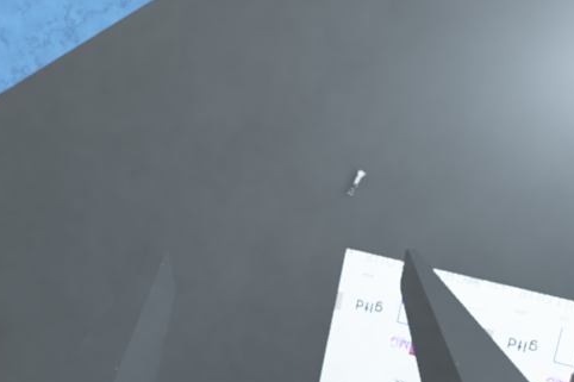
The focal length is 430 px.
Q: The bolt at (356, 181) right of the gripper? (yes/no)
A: Yes
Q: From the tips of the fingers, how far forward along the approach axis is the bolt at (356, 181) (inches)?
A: 8.7 inches
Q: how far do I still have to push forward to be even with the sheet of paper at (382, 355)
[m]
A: 0.143 metres
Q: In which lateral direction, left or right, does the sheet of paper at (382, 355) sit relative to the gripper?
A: Right
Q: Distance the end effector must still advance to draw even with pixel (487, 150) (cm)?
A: 22.3 centimetres
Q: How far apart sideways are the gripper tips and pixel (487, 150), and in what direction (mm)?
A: 174 millimetres right
